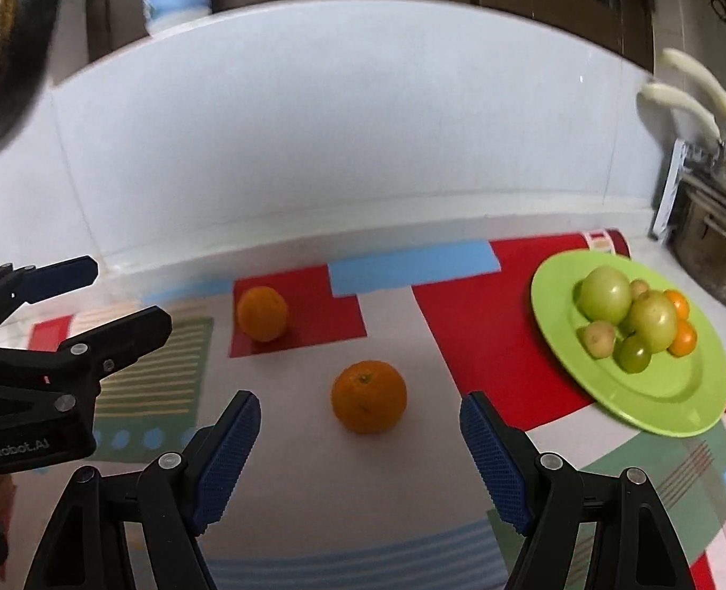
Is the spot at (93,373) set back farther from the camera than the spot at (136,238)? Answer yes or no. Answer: no
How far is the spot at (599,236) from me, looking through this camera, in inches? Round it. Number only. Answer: 12
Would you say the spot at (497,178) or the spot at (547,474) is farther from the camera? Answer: spot at (497,178)
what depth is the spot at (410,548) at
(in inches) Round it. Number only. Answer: 5
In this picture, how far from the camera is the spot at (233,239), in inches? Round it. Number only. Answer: 11
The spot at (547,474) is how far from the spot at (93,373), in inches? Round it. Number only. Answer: 5
